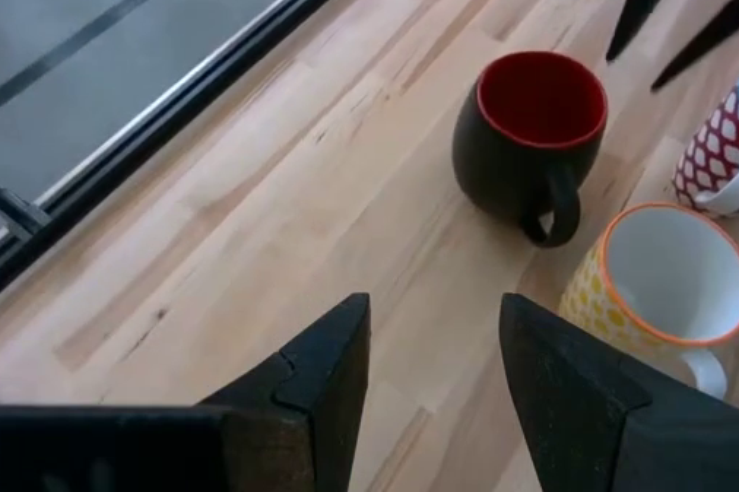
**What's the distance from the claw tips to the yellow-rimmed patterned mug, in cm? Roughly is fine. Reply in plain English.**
Distance from the fingertips to the yellow-rimmed patterned mug: 28 cm.

